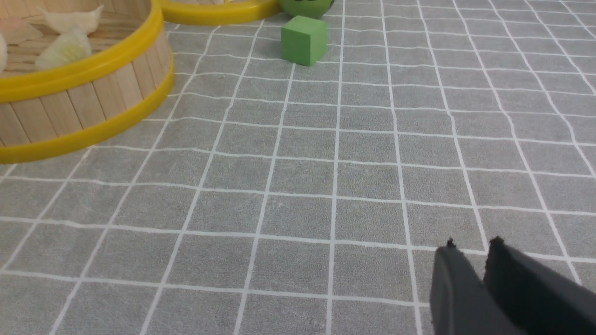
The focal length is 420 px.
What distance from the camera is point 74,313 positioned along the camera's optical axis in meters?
0.238

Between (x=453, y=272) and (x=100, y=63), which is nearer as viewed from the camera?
(x=453, y=272)

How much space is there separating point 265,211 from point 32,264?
14.8 centimetres

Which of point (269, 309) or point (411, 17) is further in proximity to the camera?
point (411, 17)

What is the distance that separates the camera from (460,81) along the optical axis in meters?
0.422

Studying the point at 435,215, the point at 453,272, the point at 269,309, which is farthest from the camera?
the point at 435,215

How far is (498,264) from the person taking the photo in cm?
11.0

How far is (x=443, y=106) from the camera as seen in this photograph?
15.32 inches

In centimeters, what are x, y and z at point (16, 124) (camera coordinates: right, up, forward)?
(-20.6, 3.6, 31.1)

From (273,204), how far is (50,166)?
0.178 metres

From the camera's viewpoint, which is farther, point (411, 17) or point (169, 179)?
point (411, 17)

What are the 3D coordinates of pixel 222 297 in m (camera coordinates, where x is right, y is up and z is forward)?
(-0.044, -0.072, 0.245)

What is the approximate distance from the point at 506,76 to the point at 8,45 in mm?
484

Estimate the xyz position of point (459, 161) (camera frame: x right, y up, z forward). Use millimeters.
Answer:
(127, 9, 332)

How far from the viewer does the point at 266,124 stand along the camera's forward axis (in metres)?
0.368

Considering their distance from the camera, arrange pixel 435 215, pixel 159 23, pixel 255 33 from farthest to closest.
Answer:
1. pixel 255 33
2. pixel 159 23
3. pixel 435 215

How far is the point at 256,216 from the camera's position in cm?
29.1

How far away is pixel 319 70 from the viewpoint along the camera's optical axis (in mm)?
438

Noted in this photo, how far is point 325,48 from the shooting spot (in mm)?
458

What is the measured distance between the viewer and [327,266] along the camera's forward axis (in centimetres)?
26.1

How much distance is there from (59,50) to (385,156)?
28.6 cm

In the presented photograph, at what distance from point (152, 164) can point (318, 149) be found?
131 mm

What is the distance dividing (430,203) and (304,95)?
0.166m
